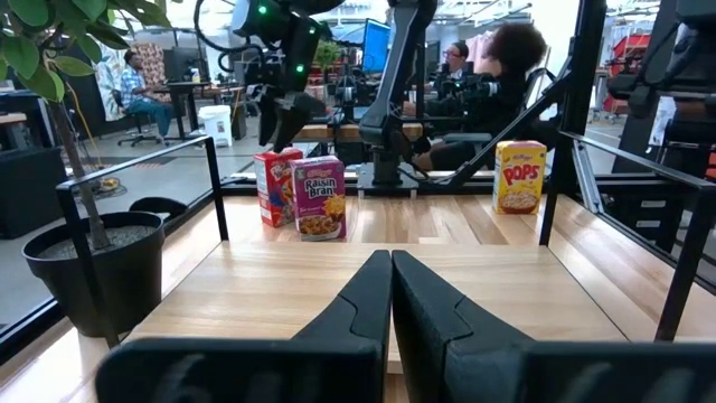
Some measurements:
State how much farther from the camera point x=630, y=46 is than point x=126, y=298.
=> about 354.2 cm
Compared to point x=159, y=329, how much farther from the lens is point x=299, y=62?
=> about 24.3 cm
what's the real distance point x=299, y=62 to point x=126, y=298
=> about 39.1 cm
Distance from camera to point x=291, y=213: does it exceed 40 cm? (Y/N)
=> Y
